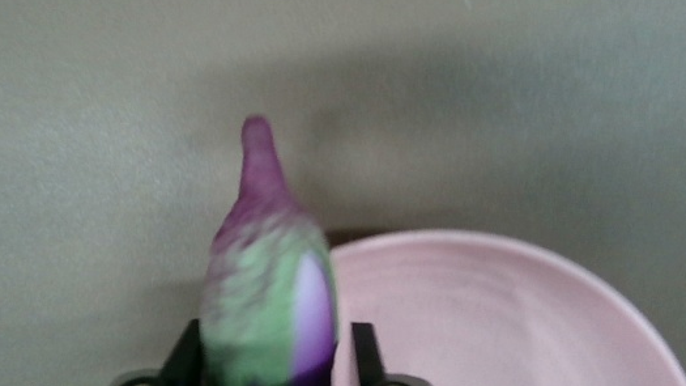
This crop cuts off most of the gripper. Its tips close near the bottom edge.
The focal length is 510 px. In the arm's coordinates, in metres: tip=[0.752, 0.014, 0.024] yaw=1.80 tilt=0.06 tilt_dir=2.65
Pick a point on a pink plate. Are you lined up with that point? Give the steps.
Pink plate: pixel (478, 314)
Where the gripper would land: (280, 368)
Error right in the image: about 0.072 m
Error up in the image: about 0.009 m
Image right, in the arm's axes = (cos(yaw), sin(yaw)) = (cos(1.80), sin(1.80)) = (-0.227, 0.974)
Image up, in the arm's axes = (-sin(yaw), cos(yaw)) = (-0.974, -0.227)
Move = error right * image right + error up * image up = 0.072 * (-0.227, 0.974) + 0.009 * (-0.974, -0.227) = (-0.025, 0.068) m
Target = tip + move = (0.752, 0.014) + (-0.025, 0.068) = (0.727, 0.082) m
Distance to move = sqrt((-0.025)^2 + 0.068^2) = 0.072 m
Lined up (within 0.02 m)? 0.072 >= 0.02, so no
